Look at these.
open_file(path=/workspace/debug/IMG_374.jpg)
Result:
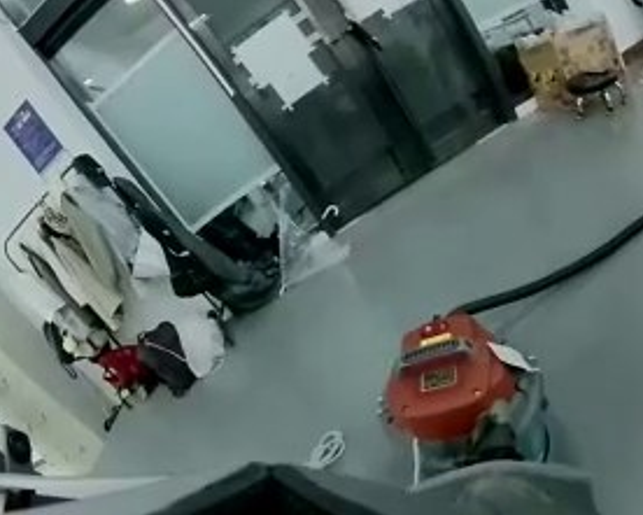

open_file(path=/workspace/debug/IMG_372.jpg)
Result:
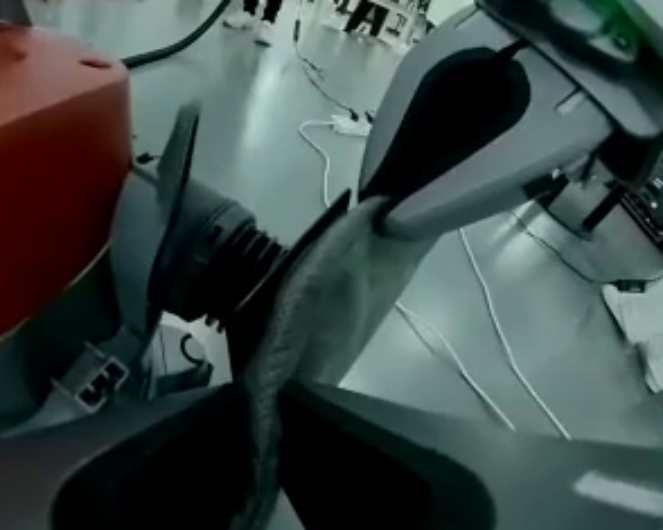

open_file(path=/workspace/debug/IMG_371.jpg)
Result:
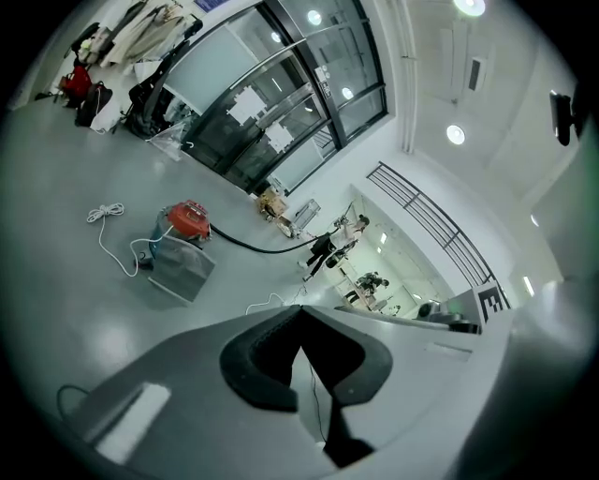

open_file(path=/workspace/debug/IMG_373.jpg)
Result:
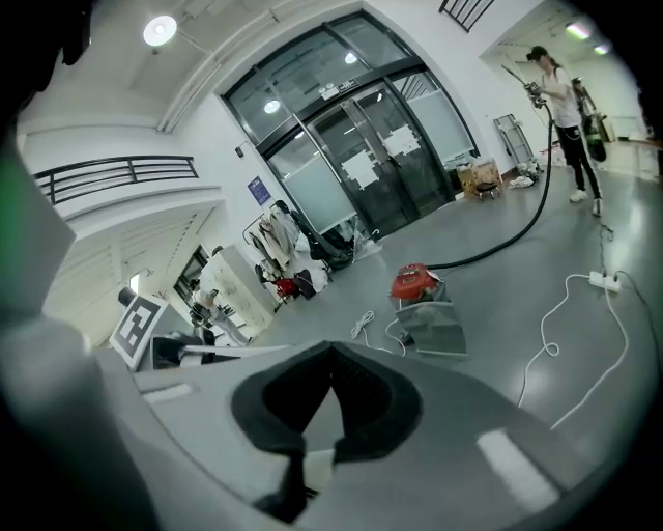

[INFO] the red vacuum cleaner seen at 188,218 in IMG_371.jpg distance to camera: 0.58 m.
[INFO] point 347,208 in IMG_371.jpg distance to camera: 5.42 m.
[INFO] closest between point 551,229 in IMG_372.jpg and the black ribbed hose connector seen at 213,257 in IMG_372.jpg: The black ribbed hose connector seen at 213,257 in IMG_372.jpg.
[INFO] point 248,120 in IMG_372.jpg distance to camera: 1.03 m.
